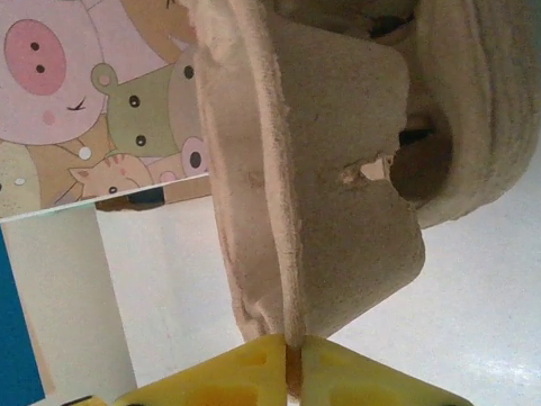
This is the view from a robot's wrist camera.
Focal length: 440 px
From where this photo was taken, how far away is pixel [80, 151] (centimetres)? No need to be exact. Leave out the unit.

19

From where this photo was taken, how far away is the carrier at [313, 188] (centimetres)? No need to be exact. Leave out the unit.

9

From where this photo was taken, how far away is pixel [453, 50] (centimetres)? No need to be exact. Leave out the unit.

12

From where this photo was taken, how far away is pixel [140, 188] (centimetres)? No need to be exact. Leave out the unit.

21

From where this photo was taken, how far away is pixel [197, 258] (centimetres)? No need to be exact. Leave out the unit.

46

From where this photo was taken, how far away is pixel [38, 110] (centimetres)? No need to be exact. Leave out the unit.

18

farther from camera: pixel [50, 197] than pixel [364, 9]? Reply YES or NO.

YES

